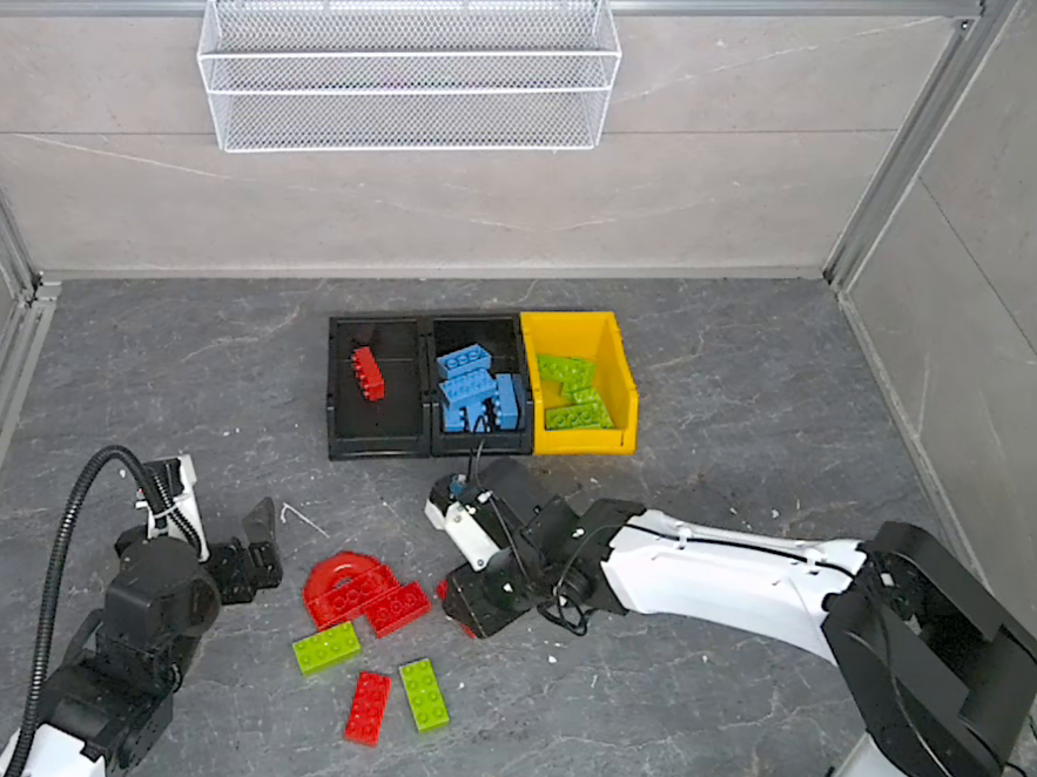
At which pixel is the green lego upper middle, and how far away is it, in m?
(581, 410), 1.055 m
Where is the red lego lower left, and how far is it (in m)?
(369, 705), 0.835 m
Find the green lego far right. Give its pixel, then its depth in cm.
(568, 376), 109.4 cm
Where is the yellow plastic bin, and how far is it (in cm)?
(583, 380), 110.6 cm
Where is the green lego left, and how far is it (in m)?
(330, 647), 0.874 m
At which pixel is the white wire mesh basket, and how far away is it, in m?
(264, 87), 0.956 m
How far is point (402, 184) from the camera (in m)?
1.144
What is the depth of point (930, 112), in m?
1.036
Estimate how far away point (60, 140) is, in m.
1.093
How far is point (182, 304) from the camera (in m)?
1.204
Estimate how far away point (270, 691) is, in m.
0.861
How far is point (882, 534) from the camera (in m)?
0.507
